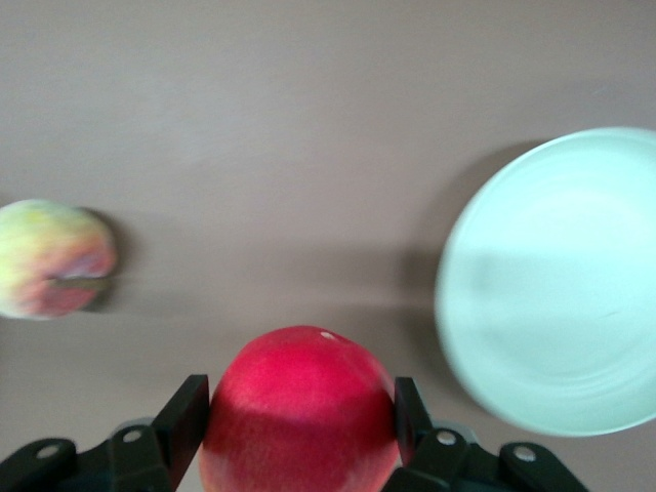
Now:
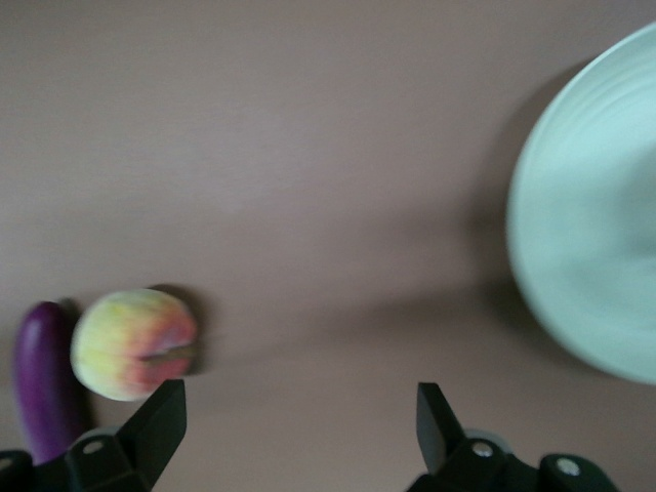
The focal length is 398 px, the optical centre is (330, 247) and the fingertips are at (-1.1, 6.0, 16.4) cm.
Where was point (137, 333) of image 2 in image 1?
[48, 249]
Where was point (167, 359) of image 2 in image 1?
[73, 286]
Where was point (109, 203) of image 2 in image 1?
[59, 105]
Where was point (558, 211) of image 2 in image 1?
[484, 269]
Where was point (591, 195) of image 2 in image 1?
[512, 264]
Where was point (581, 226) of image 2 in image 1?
[498, 288]
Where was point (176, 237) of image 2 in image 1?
[124, 165]
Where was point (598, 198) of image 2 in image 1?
[516, 268]
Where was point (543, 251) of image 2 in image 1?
[464, 306]
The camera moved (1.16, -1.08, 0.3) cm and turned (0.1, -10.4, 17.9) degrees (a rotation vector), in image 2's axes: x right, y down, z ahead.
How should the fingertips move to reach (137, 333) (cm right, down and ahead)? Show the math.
Same point in image 1: (48, 249)
Lens distortion: small
Corrected for the turn = (48, 249) rotated by (-0.1, 10.4, -17.9) degrees = (157, 317)
Shift in x = 157 − 137 = 20 px
Pixels from centre = 157 − 330 = -173 px
Depth = (focal length × move right − pixels from centre × move ahead) / shift = (398 × 1.16 − (-173) × 0.3) / 20 = (461.68 − (-51.9)) / 20 = 513.58 / 20 = 25.7 cm
Right of the camera = (x − centre x) × depth / focal length = (137 − 330) × 25.7 / 398 = -12.5 cm
Down from the camera = (y − centre y) × depth / focal length = (333 − 247) × 25.7 / 398 = 5.6 cm
From the fingertips = (right, down, depth) − fingertips = (-12.5, 5.6, 25.7) − (-1.1, 6.0, 16.4) = (-11.4, -0.4, 9.3) cm
Would closing now pinch that exact spot? no
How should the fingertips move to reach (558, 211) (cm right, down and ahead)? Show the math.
Same point in image 1: (484, 269)
Lens distortion: small, but the parallax is too slight for a reliable depth
Estimated depth ≈ 26.7 cm
Right of the camera = (x − centre x) × depth / focal length = (558 − 330) × 26.7 / 398 = 15.3 cm
Down from the camera = (y − centre y) × depth / focal length = (211 − 247) × 26.7 / 398 = -2.4 cm
From the fingertips = (right, down, depth) − fingertips = (15.3, -2.4, 26.7) − (-1.1, 6.0, 16.4) = (16.4, -8.4, 10.3) cm
Would closing now pinch that exact spot? no
